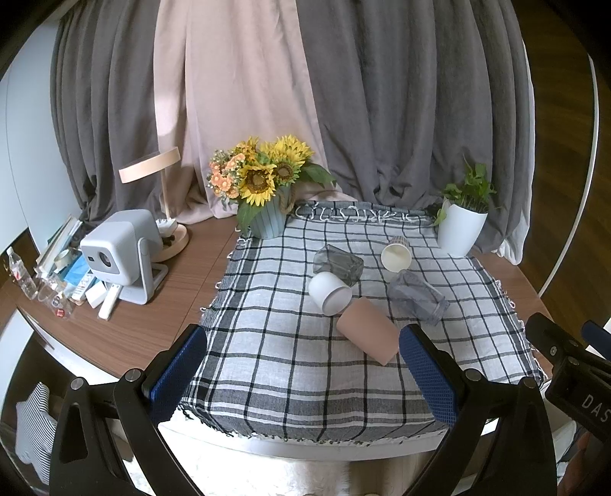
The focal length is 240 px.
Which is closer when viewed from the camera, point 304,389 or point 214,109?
point 304,389

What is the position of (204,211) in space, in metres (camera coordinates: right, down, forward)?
(-0.342, -0.165, 0.763)

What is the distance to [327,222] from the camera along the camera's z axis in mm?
720

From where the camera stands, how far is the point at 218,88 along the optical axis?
483mm

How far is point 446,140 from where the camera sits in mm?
540

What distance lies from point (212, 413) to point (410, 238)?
65.6 centimetres

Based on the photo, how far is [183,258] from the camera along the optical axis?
0.589m

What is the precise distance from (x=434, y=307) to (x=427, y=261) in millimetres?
227

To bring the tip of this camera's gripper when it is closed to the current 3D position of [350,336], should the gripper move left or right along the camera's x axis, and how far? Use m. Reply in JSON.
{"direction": "right", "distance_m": 0.077}

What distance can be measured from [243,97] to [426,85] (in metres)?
0.491

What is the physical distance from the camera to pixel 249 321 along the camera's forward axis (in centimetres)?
42.1

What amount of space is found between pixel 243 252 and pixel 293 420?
1.403ft

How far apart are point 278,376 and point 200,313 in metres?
0.213

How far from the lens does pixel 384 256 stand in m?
0.524

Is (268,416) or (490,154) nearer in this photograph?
(268,416)

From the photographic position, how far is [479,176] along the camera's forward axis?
0.476 m

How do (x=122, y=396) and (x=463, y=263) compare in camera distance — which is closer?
(x=122, y=396)

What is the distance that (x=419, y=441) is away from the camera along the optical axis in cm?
33.4

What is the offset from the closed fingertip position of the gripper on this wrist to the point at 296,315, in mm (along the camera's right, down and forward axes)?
(-10, 72, 304)

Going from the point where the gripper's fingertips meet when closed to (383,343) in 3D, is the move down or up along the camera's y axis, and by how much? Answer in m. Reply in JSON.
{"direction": "down", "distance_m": 0.095}

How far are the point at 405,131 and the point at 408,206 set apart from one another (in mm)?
245

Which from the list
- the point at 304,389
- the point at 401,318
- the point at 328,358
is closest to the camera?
the point at 304,389

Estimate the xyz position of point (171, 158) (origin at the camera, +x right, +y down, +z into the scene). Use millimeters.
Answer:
(-324, -248, 476)

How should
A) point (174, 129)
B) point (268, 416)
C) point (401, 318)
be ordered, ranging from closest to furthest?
point (268, 416), point (401, 318), point (174, 129)

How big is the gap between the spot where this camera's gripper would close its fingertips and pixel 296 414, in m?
0.241

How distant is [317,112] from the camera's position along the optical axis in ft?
1.980

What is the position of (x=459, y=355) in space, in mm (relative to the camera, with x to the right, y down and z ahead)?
(290, 177, 334)
